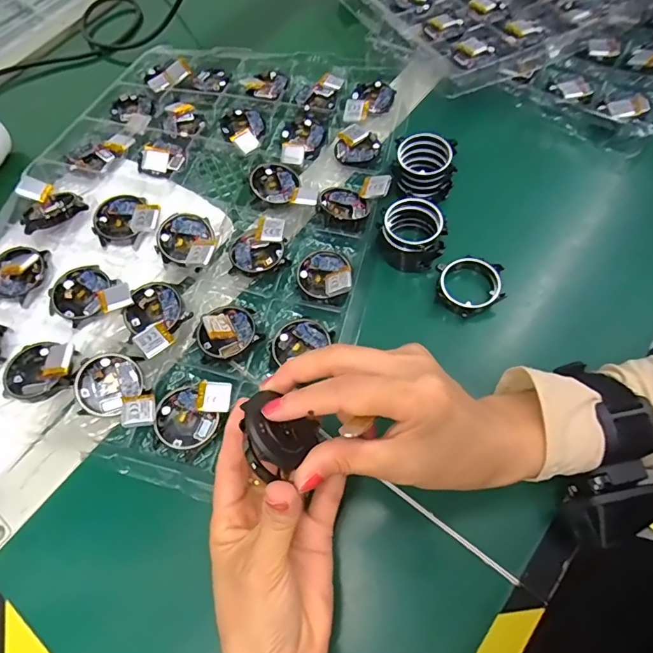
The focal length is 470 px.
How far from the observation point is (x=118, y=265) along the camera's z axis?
379 millimetres

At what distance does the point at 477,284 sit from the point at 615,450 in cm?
15.9

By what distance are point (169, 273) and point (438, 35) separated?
35.4 cm

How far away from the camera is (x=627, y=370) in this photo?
0.285 meters

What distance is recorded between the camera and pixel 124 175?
16.17 inches

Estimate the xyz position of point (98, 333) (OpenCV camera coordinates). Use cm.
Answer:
(-17.0, 0.5, 35.0)

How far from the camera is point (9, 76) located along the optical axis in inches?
22.23

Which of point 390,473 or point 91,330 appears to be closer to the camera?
point 390,473

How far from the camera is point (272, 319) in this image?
0.372 metres

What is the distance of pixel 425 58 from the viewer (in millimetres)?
452

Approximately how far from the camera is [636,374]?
279mm

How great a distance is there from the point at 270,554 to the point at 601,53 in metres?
0.538

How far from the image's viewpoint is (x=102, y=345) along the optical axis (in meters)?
0.349

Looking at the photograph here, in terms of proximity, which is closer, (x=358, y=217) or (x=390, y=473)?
(x=390, y=473)

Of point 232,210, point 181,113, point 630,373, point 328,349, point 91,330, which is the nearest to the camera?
point 328,349

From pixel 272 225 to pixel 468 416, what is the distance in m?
0.228

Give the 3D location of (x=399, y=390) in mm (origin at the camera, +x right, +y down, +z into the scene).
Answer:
(33, 29, 214)

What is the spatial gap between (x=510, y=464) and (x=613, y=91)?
392mm

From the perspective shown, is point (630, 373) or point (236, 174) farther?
point (236, 174)

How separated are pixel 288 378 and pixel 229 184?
24.4 centimetres

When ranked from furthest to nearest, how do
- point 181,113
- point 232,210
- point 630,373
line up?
1. point 181,113
2. point 232,210
3. point 630,373

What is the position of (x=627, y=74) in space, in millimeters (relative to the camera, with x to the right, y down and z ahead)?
(289, -242, 448)

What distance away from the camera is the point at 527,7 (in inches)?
18.72
